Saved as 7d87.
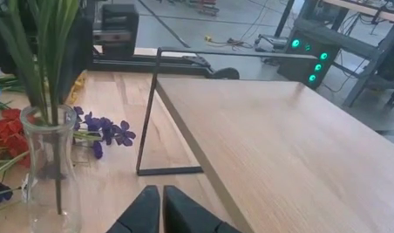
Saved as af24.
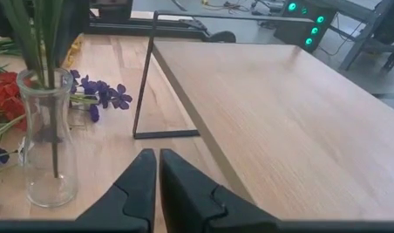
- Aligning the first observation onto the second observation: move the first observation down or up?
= up
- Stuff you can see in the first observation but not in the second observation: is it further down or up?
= up
